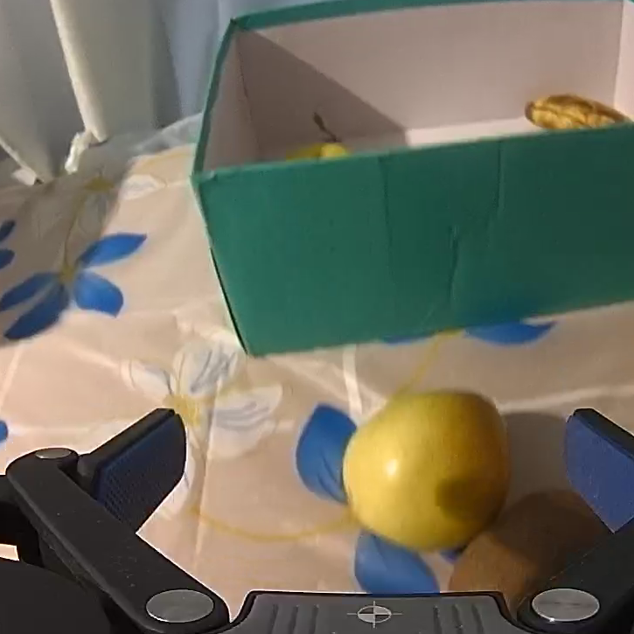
I'm about to grab the yellow apple. How wide is it? [millimeters] Roughly is fine.
Around 61 millimetres, I'd say.
What distance separates the yellow apple from the camera? [millimeters] Roughly is fine.
It's roughly 214 millimetres from the lens.
